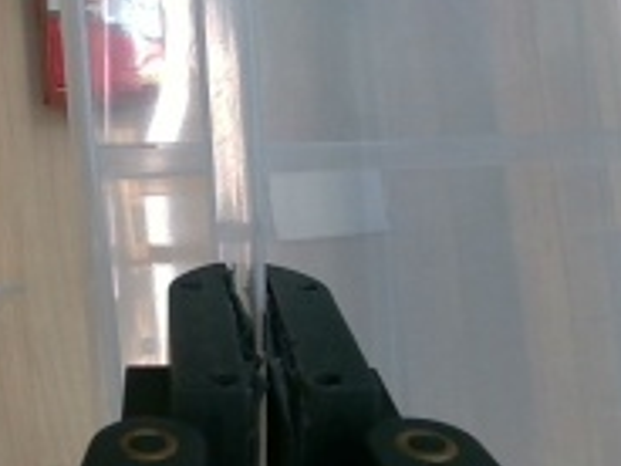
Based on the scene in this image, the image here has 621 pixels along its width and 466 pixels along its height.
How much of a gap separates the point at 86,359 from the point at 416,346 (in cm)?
11.7

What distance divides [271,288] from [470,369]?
0.124 meters

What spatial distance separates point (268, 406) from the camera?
9.3 centimetres

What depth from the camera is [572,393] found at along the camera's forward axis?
24.3 cm

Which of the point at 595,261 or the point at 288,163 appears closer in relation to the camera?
the point at 288,163

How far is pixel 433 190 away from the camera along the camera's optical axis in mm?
222

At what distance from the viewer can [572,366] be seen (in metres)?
0.243

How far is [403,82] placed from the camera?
220 mm

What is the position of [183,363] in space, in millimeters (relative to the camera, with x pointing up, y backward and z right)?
(-16, -87, -15)

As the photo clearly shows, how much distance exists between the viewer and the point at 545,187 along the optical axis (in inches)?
9.43

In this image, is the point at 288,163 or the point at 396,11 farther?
the point at 396,11

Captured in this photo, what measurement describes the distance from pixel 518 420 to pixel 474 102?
0.312 ft

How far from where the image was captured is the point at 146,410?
8.8 cm

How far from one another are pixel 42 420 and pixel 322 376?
0.192 meters

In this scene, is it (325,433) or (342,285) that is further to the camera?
(342,285)

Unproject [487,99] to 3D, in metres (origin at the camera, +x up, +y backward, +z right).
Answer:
(0.039, -0.232, 0.051)

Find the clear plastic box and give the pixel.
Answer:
[548,130]

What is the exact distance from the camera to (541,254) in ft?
0.781
